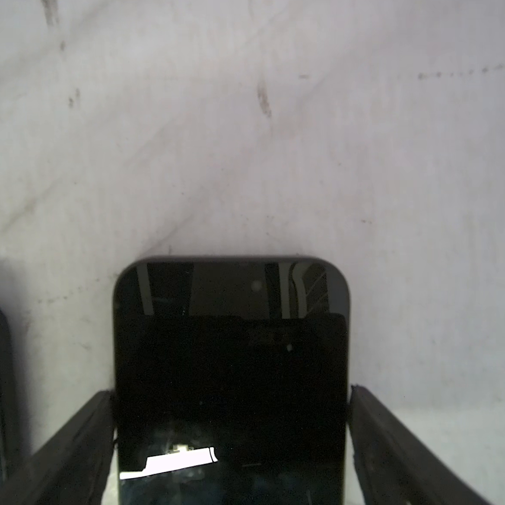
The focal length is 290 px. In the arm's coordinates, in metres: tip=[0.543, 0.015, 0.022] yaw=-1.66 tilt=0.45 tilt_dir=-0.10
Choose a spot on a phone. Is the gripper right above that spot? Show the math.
Phone: pixel (232, 338)
Spot straight below the gripper: (225, 403)
Gap right in the picture: about 0.002 m
Gap up in the picture: about 0.021 m
Picture right, in the arm's axes = (cos(yaw), sin(yaw)) = (cos(-1.66), sin(-1.66)) = (-0.089, -0.996)
Picture up, in the arm's axes = (-sin(yaw), cos(yaw)) = (0.996, -0.089)
Move = gap right * picture right + gap up * picture up = 0.002 * (-0.089, -0.996) + 0.021 * (0.996, -0.089) = (0.021, -0.004) m
Target = tip + move = (0.543, 0.015) + (0.021, -0.004) = (0.564, 0.011) m
Distance to move = sqrt(0.021^2 + (-0.004)^2) = 0.021 m
Lined up (within 0.02 m)? 0.021 >= 0.02, so no
